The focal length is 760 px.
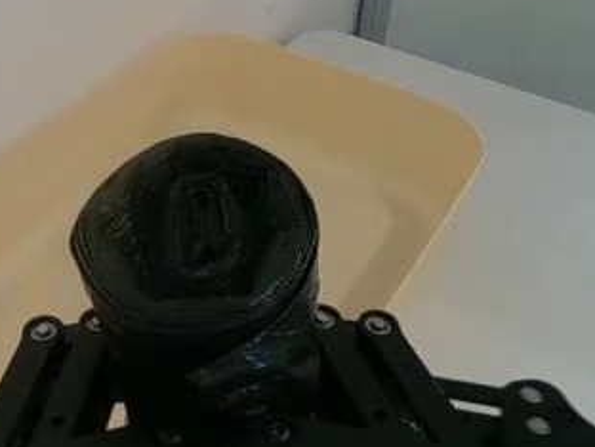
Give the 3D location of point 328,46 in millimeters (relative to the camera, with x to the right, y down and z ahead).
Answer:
(28, -169, 725)

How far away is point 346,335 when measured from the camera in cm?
15.1

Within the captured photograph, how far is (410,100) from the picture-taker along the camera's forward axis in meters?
0.534

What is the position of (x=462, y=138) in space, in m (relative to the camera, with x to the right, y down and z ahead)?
(0.109, -0.058, 0.527)

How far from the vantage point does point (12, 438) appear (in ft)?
0.398

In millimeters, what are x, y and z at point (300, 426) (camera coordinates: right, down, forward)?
(0, 31, 116)

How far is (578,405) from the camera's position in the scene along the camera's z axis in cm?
44.6

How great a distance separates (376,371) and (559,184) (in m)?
0.486

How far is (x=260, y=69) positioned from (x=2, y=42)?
0.687ft

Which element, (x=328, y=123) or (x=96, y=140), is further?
(x=328, y=123)

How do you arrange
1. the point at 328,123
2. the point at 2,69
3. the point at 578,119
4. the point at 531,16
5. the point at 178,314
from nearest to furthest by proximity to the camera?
the point at 178,314, the point at 2,69, the point at 328,123, the point at 578,119, the point at 531,16

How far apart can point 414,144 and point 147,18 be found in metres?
0.210

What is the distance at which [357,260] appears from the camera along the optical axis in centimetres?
51.0

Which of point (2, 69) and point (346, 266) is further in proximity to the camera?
point (346, 266)

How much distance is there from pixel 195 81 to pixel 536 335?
0.299 metres

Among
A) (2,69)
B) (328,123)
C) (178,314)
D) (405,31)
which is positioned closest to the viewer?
(178,314)

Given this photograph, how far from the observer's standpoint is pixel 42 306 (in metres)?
0.453

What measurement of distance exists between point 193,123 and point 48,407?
1.572 ft

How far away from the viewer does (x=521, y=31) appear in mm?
800

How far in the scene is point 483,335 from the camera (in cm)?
47.7

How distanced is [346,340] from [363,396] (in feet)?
0.049

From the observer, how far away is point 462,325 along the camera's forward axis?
481 mm

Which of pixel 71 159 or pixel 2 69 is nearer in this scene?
pixel 2 69
